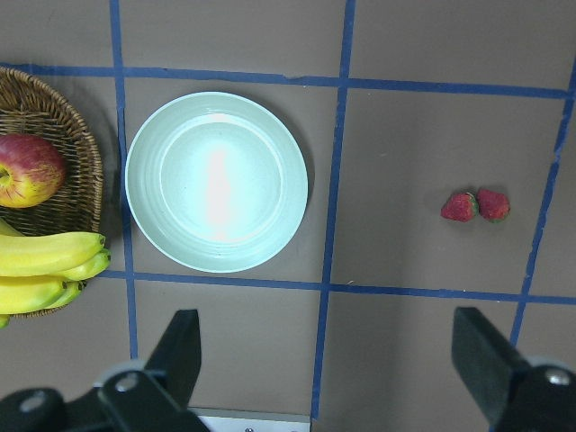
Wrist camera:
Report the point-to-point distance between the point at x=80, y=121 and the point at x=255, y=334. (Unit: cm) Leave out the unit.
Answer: 32
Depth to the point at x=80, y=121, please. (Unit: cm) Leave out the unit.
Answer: 42
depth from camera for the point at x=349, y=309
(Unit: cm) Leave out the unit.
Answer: 52
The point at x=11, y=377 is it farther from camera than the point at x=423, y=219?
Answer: Yes.
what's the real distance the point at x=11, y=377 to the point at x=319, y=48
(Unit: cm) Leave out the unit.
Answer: 58
